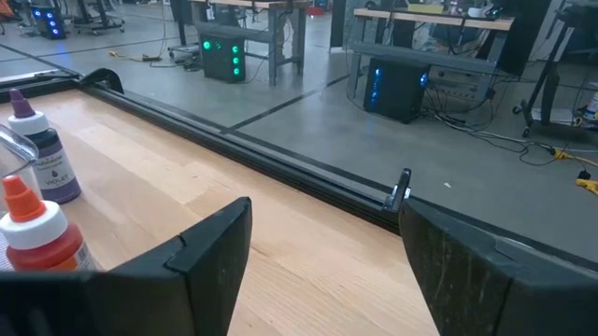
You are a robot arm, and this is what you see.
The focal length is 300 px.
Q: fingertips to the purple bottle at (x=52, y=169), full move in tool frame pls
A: 26.1 cm to the left, 5.4 cm down, 18.6 cm forward.
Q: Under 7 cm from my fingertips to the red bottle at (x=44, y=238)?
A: No.
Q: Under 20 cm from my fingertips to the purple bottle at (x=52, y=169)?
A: No.
